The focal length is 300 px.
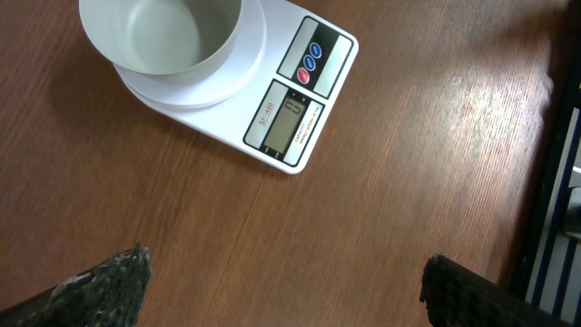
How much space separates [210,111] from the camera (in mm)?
269

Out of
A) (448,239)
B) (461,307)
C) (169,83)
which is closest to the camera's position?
(461,307)

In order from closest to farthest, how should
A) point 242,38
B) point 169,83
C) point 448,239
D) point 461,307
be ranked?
point 461,307, point 169,83, point 242,38, point 448,239

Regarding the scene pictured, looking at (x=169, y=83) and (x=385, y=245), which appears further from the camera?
(x=385, y=245)

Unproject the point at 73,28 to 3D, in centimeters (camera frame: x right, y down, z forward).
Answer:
(-22.5, -14.0, 30.2)

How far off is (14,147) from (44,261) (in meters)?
0.114

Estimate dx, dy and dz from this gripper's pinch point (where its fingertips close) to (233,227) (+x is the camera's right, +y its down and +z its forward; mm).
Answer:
(-53, 26, 183)

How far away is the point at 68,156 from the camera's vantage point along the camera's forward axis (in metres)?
0.283

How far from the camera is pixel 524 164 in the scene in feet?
0.979

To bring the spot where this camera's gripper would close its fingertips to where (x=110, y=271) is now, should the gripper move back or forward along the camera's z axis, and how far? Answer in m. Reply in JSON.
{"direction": "back", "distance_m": 0.020}

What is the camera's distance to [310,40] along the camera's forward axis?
287 mm

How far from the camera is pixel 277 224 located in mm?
281

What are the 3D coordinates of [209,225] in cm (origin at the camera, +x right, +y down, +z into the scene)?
(-7.7, 5.8, 27.8)

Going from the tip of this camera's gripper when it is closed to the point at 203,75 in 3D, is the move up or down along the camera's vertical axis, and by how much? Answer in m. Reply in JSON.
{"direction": "up", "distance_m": 0.108}

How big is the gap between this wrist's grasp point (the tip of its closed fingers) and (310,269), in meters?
0.193

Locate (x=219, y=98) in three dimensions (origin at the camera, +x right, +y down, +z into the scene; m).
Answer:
(-0.064, -0.058, 0.262)

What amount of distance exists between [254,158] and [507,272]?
26.9 centimetres

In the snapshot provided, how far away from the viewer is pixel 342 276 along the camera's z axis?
0.276m

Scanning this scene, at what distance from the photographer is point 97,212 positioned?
0.907 feet

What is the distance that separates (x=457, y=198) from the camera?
0.954ft

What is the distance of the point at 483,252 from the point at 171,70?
33.7 centimetres

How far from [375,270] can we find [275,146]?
0.492 feet

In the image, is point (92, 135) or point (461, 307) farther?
point (92, 135)

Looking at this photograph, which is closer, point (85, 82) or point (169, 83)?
point (169, 83)

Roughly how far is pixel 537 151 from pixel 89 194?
1.474ft

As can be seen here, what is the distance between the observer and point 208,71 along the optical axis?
9.59 inches

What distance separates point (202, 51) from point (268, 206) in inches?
5.98
